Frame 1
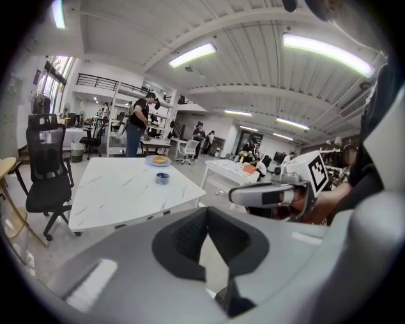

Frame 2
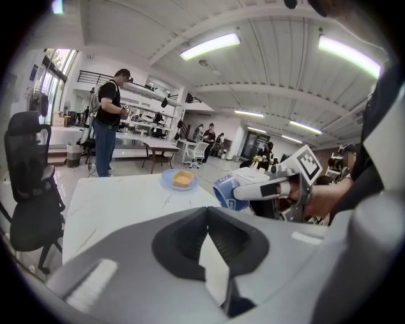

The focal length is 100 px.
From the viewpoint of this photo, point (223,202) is 22 centimetres away.
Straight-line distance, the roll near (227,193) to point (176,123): 331 centimetres.
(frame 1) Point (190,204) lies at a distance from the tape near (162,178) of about 114 centimetres.
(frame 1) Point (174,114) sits 325 centimetres from the camera.
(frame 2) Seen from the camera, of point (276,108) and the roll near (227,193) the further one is point (276,108).
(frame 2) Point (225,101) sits 378 centimetres from the camera.
